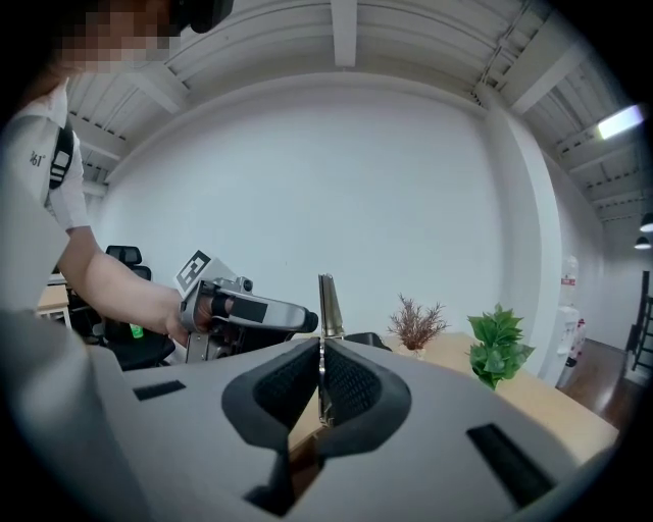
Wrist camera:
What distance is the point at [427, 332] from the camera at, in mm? 477
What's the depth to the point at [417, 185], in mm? 774
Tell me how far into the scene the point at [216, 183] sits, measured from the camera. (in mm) 868
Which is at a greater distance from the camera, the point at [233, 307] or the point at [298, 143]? point at [298, 143]
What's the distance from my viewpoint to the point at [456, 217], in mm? 753
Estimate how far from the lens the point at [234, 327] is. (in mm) 156
